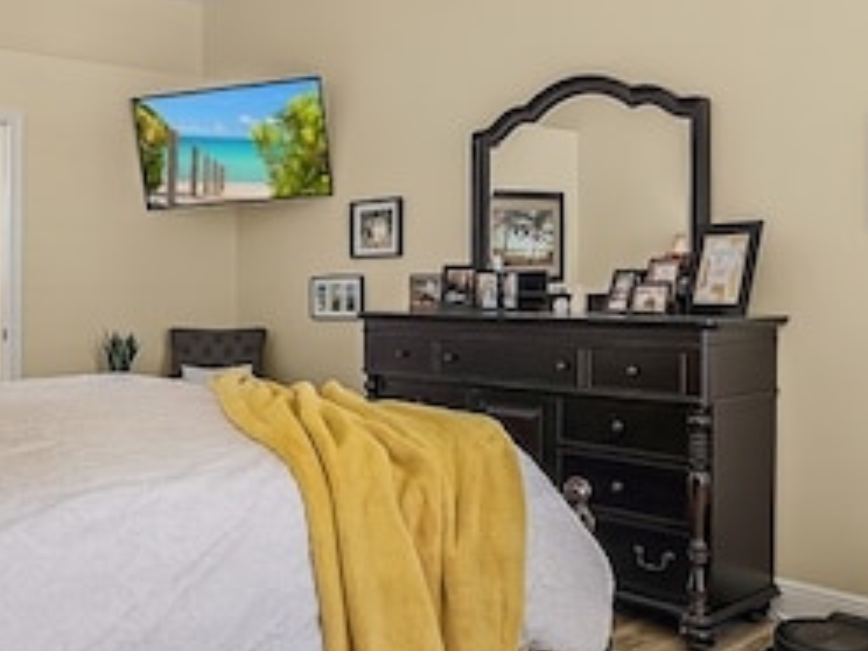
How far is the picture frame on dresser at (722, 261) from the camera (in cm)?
367.6
